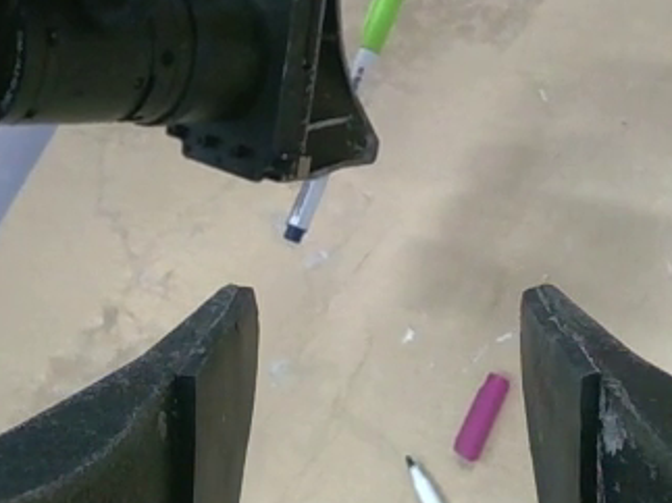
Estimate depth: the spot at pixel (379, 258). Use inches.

Approx. 19.8 inches

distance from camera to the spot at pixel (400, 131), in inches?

Approx. 21.0 inches

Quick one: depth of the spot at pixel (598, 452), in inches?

Approx. 3.6 inches

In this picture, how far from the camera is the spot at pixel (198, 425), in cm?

Approx. 10.3 centimetres

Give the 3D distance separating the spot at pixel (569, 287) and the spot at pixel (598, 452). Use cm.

Approx. 35.2 centimetres

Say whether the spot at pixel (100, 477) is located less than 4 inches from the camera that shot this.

Yep

